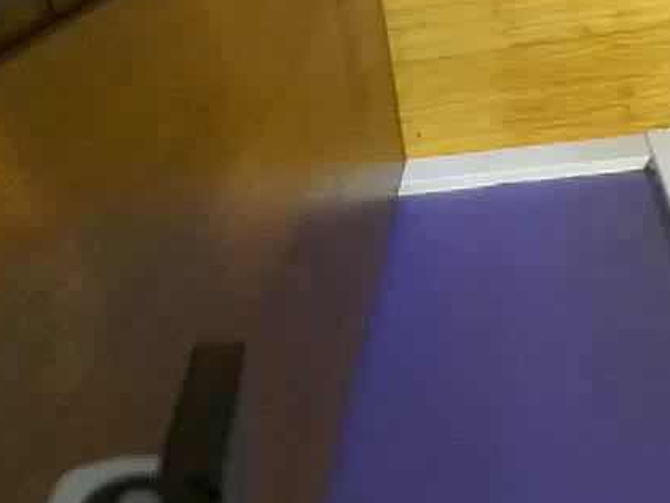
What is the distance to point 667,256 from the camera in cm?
112.6

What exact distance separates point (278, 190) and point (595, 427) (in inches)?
12.26

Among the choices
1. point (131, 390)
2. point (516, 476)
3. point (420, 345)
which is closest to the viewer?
point (131, 390)

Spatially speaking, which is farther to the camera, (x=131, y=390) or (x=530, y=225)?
(x=530, y=225)

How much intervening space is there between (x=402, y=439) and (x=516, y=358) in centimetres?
14.5

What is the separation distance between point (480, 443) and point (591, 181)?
0.552 meters

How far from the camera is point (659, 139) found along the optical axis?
1399mm

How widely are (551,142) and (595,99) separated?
0.254ft

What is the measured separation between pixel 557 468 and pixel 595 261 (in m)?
0.356

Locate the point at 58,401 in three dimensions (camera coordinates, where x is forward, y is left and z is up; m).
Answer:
(0.401, 0.095, -0.051)

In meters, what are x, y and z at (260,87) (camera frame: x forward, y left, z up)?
(0.738, 0.047, 0.103)

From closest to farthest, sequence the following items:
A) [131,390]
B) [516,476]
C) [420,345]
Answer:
[131,390]
[516,476]
[420,345]

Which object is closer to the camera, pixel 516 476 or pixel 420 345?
pixel 516 476

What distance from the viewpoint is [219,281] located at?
608mm

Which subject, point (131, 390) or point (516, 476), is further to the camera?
point (516, 476)

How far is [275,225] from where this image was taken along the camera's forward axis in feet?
2.433

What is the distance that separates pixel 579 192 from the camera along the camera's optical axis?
1320 mm

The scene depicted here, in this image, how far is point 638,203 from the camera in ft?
4.149

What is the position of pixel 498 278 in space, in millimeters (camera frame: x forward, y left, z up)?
(1138, -159, -27)

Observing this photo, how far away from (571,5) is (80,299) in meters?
1.076

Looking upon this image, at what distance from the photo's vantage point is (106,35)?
48.0cm

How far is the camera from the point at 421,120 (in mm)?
1458

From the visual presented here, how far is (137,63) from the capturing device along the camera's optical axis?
515 mm
